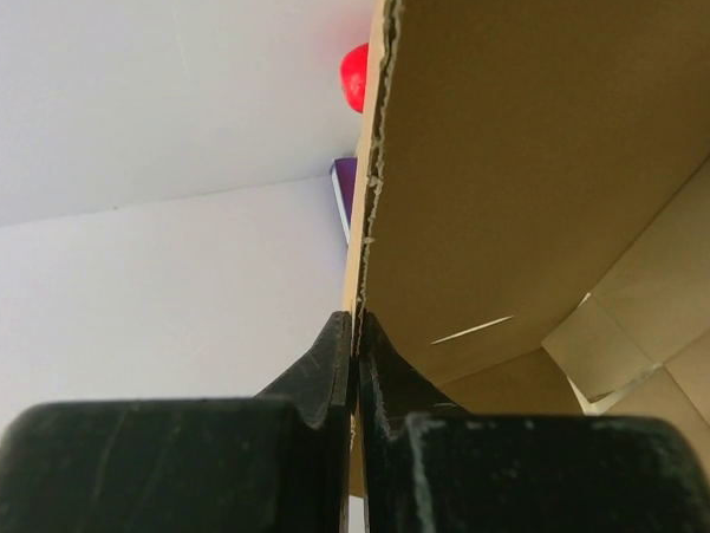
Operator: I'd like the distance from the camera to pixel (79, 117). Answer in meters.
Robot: About 0.524 m
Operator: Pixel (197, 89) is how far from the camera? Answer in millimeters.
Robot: About 536 mm
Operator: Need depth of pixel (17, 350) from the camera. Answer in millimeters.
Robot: About 650 mm
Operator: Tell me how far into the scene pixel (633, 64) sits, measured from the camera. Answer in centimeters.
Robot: About 14.9 cm
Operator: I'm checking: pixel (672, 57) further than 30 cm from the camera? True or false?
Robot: False
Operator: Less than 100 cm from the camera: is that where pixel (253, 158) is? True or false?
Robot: True
